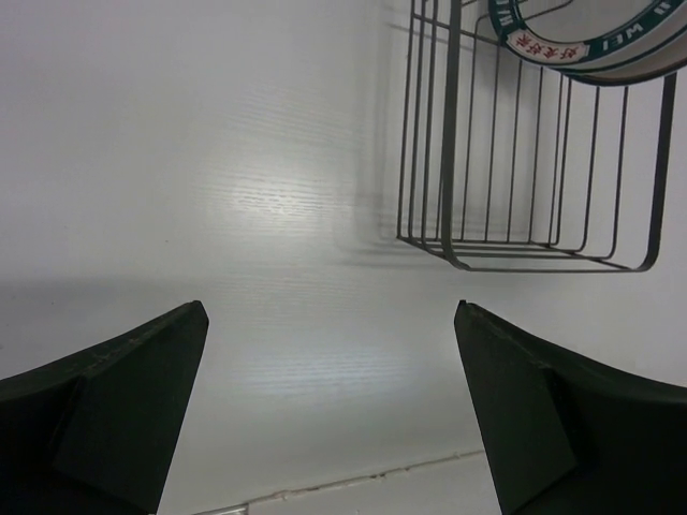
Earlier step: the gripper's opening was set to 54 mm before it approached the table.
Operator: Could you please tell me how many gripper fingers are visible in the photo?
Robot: Two fingers
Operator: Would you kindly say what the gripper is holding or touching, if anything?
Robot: The gripper doesn't appear to be holding or touching anything.
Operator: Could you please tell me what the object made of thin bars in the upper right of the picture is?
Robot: A dark wire rack
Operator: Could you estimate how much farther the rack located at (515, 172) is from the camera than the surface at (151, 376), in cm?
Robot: 33.8 cm.
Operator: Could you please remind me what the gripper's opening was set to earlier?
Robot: The gripper's opening was set to 54 mm.
